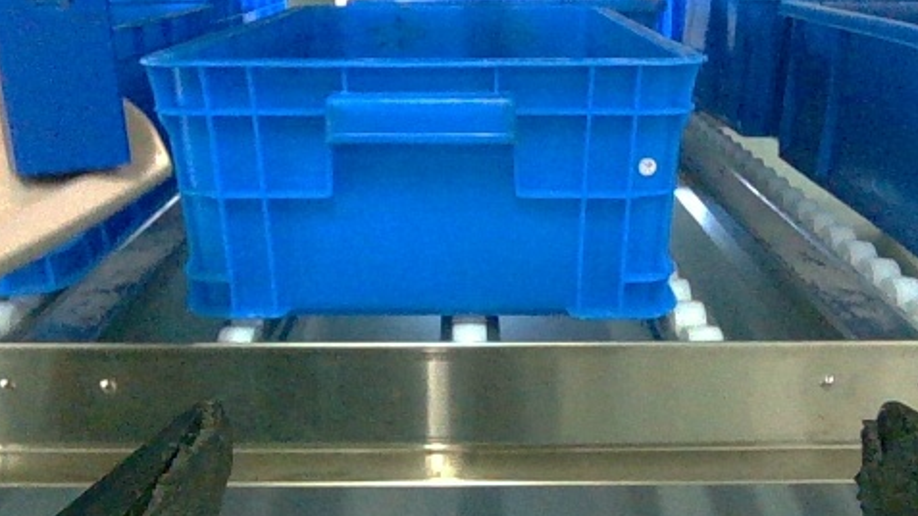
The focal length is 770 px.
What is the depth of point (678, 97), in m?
0.441
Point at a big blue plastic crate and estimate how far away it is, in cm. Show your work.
Position in the image: (385, 156)
Opposite edges: (176, 159), (676, 159)
Span in the image = 676 - 176 = 500 px
Real span: about 29.6 cm
Depth = focal length * real span / span in the image = 770 * 29.6 / 500 = 45.6 cm
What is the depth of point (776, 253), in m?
0.624
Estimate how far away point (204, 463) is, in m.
0.090
